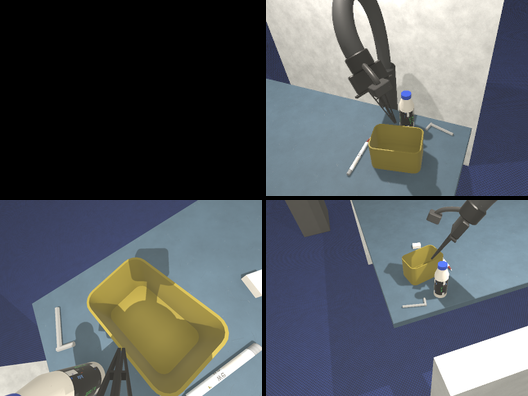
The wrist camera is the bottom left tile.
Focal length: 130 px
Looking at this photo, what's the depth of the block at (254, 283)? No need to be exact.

8 inches

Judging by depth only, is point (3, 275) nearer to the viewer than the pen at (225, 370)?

No

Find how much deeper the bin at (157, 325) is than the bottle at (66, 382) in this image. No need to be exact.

3 inches

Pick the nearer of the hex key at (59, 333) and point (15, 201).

The hex key at (59, 333)

